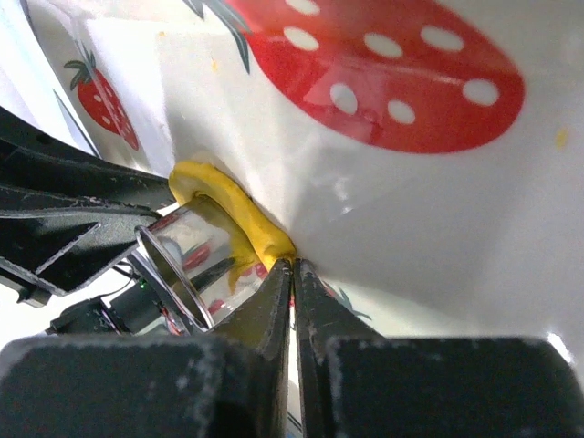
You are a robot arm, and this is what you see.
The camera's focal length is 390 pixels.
the surface at (x=483, y=211) camera depth: 2.8 in.
the surface at (x=123, y=199) compared to the surface at (x=162, y=85), nearer: The surface at (x=162, y=85).
the surface at (x=344, y=243) vs the surface at (x=564, y=213) closest: The surface at (x=564, y=213).
camera range to the surface at (x=403, y=270): 4.0 in.
the surface at (x=21, y=143) depth from viewpoint: 8.3 in.
